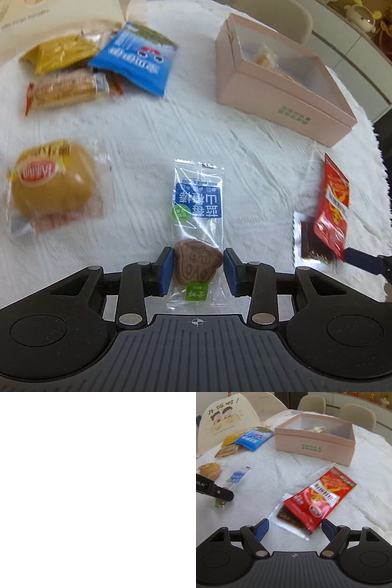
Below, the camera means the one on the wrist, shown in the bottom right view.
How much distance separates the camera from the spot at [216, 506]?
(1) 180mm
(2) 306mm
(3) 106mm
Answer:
1
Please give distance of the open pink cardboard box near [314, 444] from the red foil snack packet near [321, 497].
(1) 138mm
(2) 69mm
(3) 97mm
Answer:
1
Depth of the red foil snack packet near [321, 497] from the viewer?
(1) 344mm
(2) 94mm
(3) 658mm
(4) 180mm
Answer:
4
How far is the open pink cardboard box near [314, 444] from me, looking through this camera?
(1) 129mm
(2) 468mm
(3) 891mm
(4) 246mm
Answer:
4
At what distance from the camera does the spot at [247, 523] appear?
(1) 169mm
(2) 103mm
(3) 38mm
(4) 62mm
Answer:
1
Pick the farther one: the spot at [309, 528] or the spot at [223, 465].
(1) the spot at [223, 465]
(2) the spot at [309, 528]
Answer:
1
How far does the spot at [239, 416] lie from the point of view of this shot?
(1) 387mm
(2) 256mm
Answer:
1
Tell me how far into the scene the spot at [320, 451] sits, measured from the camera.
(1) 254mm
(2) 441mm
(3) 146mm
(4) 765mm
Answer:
1
